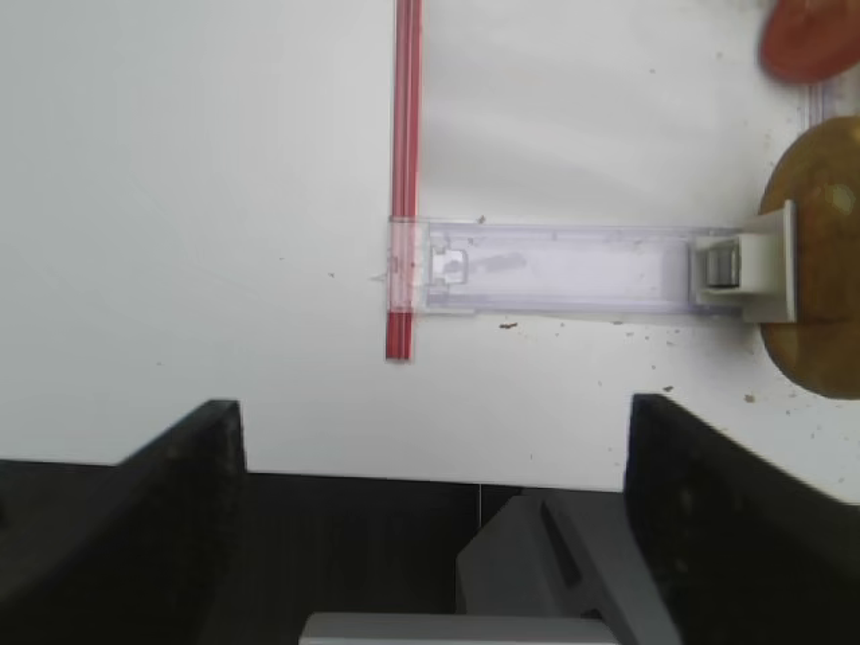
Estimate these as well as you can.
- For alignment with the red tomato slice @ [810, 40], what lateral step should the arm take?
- Right by 6 in
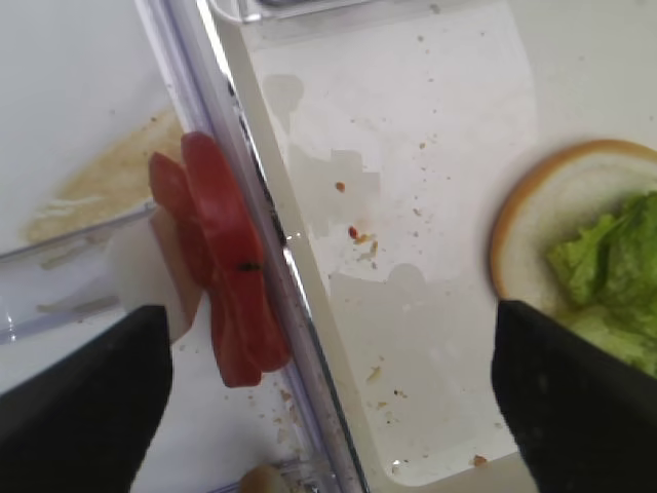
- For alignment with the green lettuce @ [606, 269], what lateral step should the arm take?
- Right by 4 in
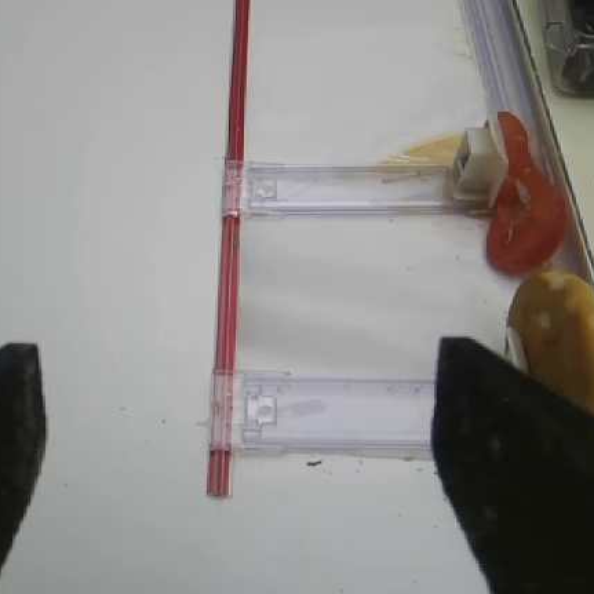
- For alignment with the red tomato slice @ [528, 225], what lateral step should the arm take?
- Right by 6 in
